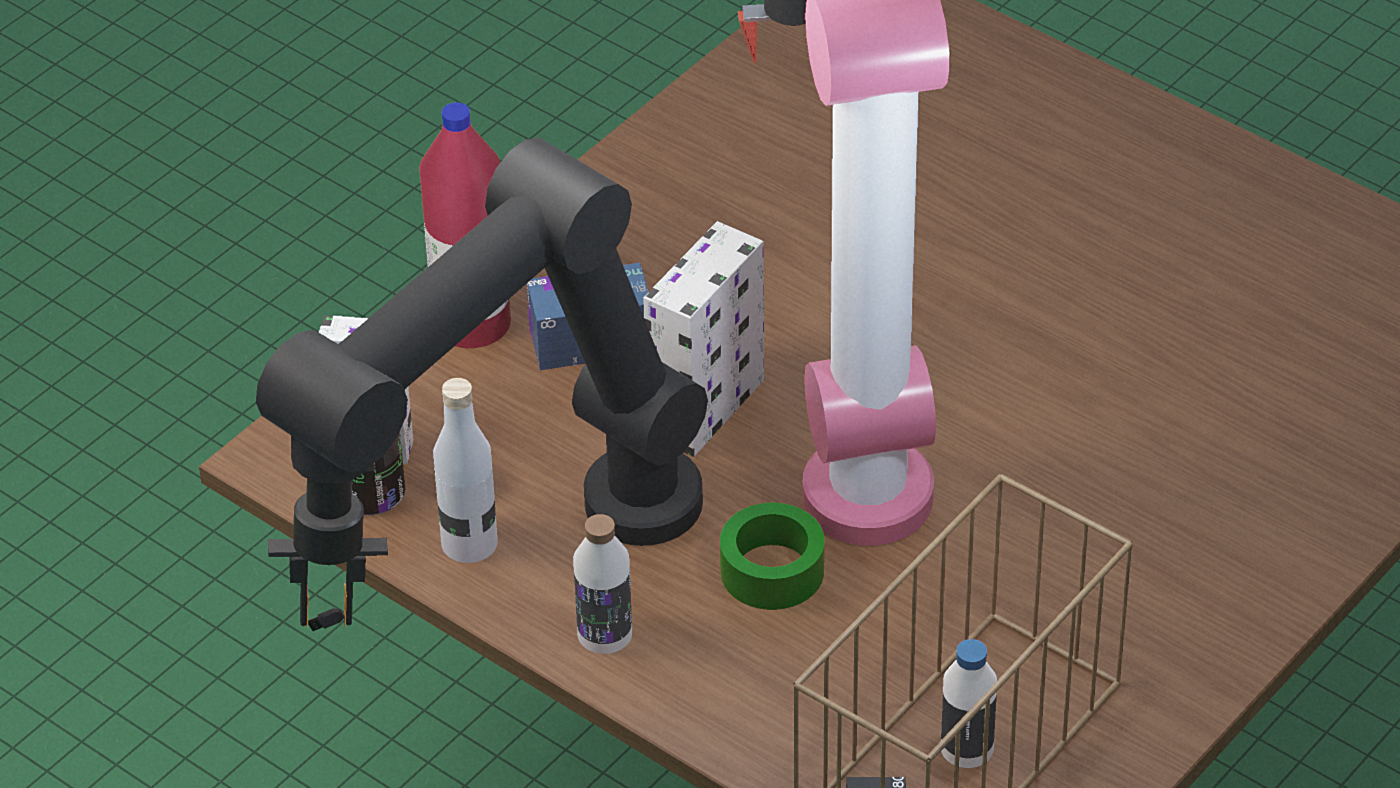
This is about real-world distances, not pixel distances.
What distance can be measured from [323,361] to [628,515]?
1.971ft

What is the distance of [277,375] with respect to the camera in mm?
3736

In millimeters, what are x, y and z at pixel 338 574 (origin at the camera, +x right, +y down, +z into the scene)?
(-459, 229, 5073)

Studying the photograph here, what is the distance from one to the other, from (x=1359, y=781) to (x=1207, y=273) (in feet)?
2.270

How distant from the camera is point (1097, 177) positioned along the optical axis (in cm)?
466.3

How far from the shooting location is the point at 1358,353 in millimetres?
4448

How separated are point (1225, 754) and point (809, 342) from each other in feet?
2.627

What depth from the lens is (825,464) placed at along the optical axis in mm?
4289

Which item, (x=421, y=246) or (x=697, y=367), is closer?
(x=697, y=367)

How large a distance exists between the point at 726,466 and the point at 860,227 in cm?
46.2

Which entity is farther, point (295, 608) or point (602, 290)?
point (295, 608)

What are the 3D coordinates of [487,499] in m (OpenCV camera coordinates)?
(-0.223, 0.111, 4.192)

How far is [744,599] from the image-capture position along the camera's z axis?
4190 millimetres

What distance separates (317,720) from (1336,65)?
1845 mm

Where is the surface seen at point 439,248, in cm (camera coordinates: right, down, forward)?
(-28.6, -15.9, 438.0)

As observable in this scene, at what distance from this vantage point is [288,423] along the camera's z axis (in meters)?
3.739

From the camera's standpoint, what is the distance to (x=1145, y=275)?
4543 millimetres

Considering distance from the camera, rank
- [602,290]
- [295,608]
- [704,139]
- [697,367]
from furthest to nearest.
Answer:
[295,608]
[704,139]
[697,367]
[602,290]

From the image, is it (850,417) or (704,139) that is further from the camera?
(704,139)

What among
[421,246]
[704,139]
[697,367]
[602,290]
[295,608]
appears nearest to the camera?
[602,290]

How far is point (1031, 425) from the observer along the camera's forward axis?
172.27 inches

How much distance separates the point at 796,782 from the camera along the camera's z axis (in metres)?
3.932

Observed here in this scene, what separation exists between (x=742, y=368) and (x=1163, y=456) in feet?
1.534
